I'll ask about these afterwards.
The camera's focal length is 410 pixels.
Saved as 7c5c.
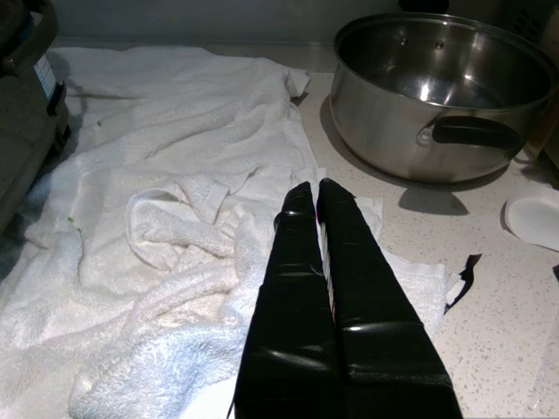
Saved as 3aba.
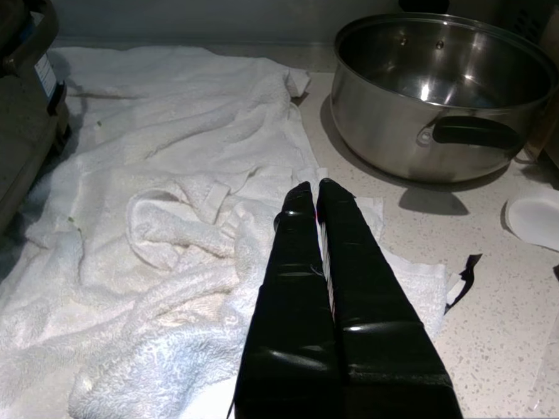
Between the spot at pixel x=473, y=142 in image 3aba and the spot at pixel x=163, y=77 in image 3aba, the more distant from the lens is the spot at pixel x=163, y=77 in image 3aba.
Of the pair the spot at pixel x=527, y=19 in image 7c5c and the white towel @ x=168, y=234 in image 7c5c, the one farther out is the spot at pixel x=527, y=19 in image 7c5c.
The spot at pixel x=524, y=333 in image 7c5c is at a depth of 349 millimeters.
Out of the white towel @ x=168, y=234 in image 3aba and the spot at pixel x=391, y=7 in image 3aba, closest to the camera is the white towel @ x=168, y=234 in image 3aba.
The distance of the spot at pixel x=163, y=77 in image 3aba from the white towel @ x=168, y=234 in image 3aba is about 313 millimeters.
